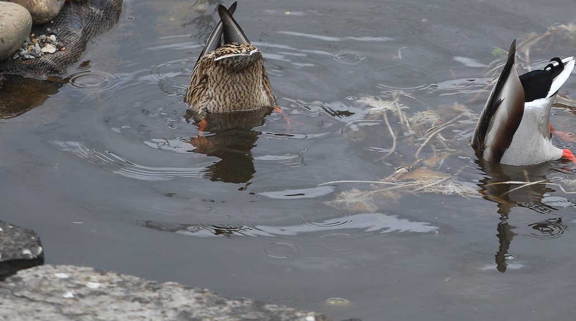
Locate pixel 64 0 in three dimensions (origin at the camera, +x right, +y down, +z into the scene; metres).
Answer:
(-1.81, -1.29, 13.90)

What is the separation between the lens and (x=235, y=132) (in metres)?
11.8

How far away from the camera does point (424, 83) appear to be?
41.0ft

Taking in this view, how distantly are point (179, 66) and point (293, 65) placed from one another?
87 cm

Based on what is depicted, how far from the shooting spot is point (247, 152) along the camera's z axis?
11.3 meters

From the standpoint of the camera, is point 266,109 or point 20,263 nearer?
point 20,263

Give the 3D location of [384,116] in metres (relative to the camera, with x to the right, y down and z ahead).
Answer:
(0.66, -0.31, 11.77)

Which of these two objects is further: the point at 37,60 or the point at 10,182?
the point at 37,60

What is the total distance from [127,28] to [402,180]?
14.5 feet

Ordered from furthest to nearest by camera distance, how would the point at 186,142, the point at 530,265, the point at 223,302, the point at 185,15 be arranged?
the point at 185,15 → the point at 186,142 → the point at 530,265 → the point at 223,302

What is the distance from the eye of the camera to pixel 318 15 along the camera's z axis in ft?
46.6

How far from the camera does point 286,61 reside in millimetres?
13267

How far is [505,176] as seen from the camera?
1057cm

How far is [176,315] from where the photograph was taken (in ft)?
23.8

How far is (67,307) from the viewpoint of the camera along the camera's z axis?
23.6ft

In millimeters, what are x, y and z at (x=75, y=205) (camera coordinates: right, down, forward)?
(-1206, 256, 9816)

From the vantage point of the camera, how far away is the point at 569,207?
9984mm

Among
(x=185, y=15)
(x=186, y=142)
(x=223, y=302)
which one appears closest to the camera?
(x=223, y=302)

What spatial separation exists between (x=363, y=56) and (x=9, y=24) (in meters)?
2.68

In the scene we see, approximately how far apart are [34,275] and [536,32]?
6.93 m

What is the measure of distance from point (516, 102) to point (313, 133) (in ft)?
6.75

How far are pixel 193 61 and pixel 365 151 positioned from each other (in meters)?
2.72

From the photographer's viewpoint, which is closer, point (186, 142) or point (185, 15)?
point (186, 142)
